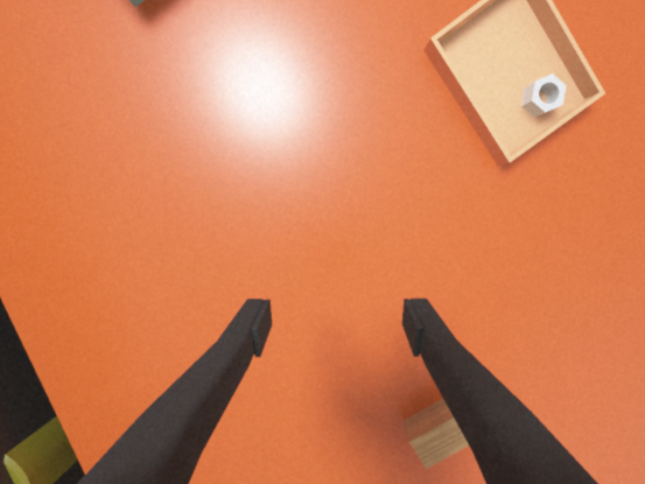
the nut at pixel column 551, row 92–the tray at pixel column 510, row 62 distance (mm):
42
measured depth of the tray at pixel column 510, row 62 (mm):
236
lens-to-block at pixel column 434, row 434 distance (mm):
248
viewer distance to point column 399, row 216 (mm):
255
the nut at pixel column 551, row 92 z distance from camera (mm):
232
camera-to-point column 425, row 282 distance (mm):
260
